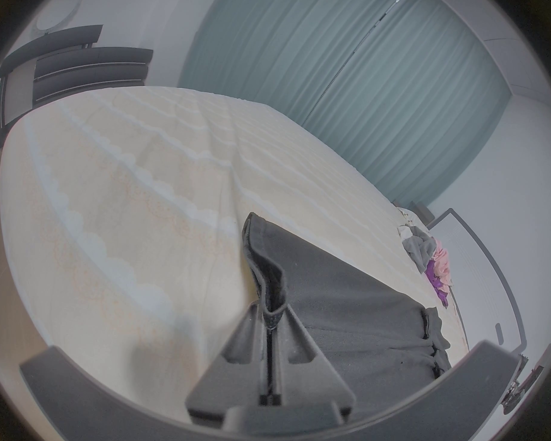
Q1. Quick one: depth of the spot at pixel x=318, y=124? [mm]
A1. 1343 mm.

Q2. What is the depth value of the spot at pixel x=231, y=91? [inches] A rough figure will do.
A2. 52 in.

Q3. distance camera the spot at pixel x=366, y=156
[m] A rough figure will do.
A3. 1.38 m.

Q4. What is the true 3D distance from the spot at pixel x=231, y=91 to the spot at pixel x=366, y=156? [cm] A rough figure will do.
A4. 156 cm.

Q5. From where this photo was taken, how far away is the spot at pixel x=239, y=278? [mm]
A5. 109 mm.

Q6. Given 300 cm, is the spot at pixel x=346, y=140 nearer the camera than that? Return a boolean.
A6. True

